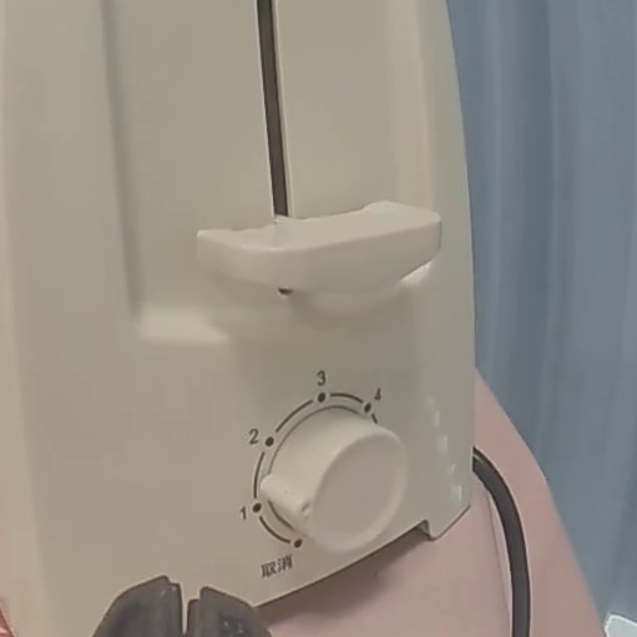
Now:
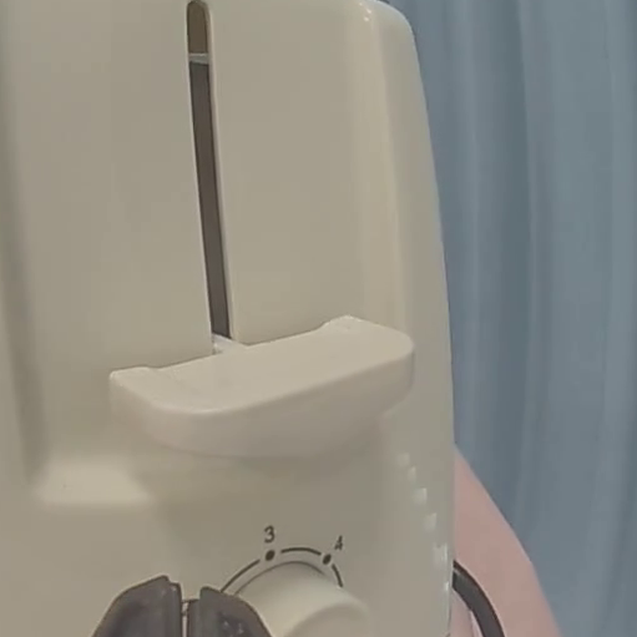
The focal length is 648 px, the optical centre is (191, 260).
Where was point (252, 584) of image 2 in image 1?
[301, 424]
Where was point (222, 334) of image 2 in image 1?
[281, 213]
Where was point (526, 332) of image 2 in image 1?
[546, 279]
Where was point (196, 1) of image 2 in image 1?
out of view
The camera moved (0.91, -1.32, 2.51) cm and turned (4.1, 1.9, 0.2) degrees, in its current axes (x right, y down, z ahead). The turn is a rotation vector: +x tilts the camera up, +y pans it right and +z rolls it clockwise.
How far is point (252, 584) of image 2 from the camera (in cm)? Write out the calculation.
In image 1: (301, 424)
Lens distortion: too large to triangulate
Depth: about 10.5 cm
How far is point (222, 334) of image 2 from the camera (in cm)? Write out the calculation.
In image 1: (281, 213)
Lens distortion: small
Corrected for the turn = (281, 213) rotated by (-4.1, -1.9, -0.2) degrees = (259, 259)
Shift in y = 259 - 334 = -75 px
Pixels from centre = 259 - 260 = -1 px
Depth = (focal length * move down - pixels from centre * move ahead) / shift = (648 * (-1.32) - (-1) * 2.51) / (-75) = (-855.36 - (-2.51)) / (-75) = -852.85 / (-75) = 11.4 cm
